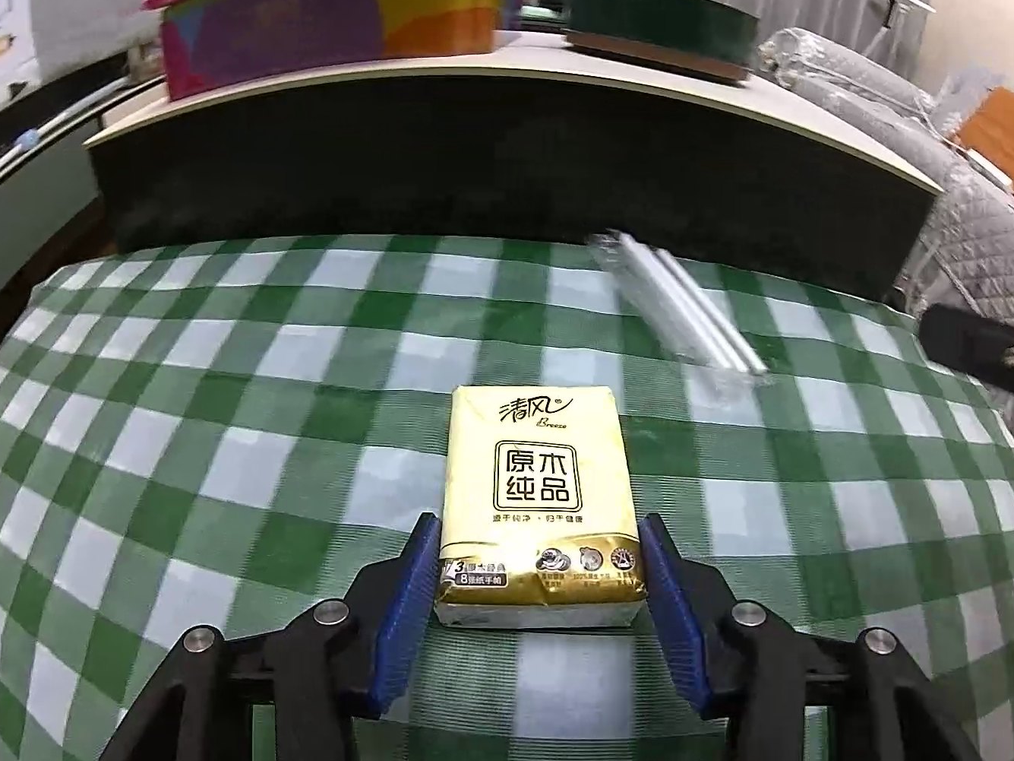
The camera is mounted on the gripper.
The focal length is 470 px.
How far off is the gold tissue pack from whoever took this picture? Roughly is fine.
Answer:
The z-distance from the camera to the gold tissue pack is 112 mm.
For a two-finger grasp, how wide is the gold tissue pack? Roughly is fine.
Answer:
The span of the gold tissue pack from edge to edge is 50 mm.
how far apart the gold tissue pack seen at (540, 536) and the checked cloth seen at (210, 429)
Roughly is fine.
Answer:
Between the gold tissue pack seen at (540, 536) and the checked cloth seen at (210, 429), the distance is 138 mm.
